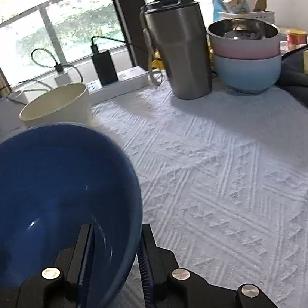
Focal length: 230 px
Where along the depth axis is the white tablecloth seen at column 249, row 187, counting from the camera, in centimetres? Number only.
Answer:
20.9
Where along the depth axis is the steel tumbler seen at column 178, row 49, counting from the camera, in centimetres? Number only.
Answer:
31.5
Where along the depth axis is the deep blue bowl seen at column 35, row 194, counting from the camera, in centimetres? Number only.
Answer:
18.4
Where along the depth axis is the point at column 124, row 73, counting from the camera, in centimetres? Number only.
Answer:
46.6
Where along the depth axis is the point at column 55, row 285, counting from the camera, in centimetres? Number only.
Answer:
6.5
